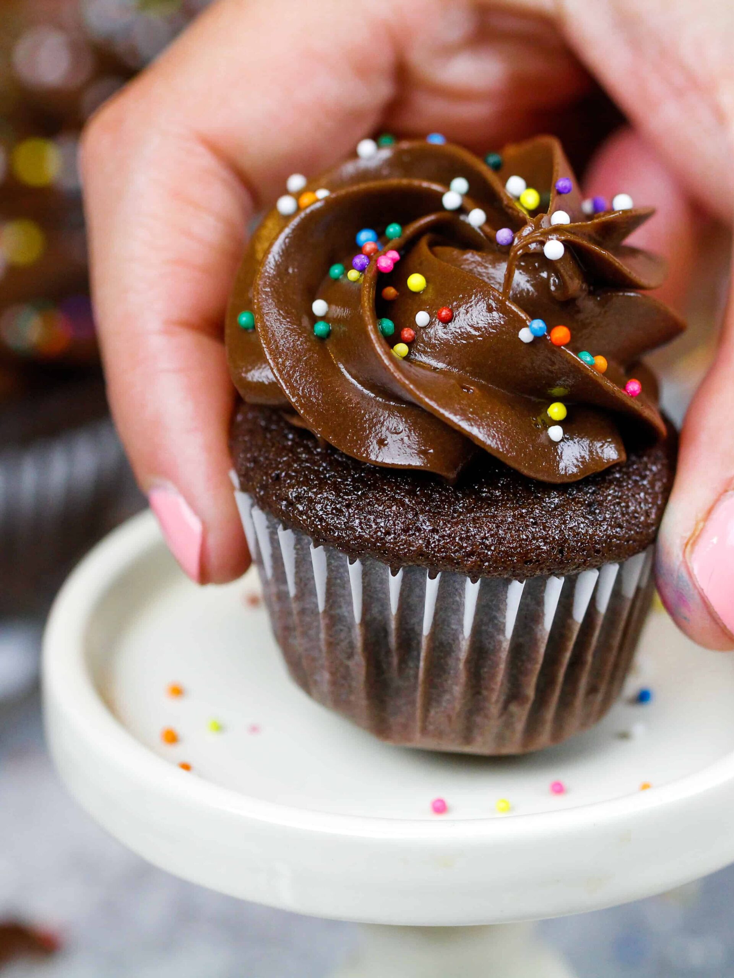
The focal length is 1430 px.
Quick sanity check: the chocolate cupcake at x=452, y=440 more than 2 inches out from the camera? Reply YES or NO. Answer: YES.
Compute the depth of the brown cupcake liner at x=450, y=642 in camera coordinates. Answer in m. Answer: Around 0.152 meters.
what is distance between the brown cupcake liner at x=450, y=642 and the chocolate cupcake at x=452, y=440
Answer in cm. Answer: Around 2.3 centimeters.
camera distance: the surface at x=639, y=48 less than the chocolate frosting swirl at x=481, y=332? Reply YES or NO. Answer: NO.
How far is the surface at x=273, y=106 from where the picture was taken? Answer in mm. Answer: Around 177 millimeters.
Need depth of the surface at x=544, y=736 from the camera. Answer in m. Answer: Around 0.157 meters.
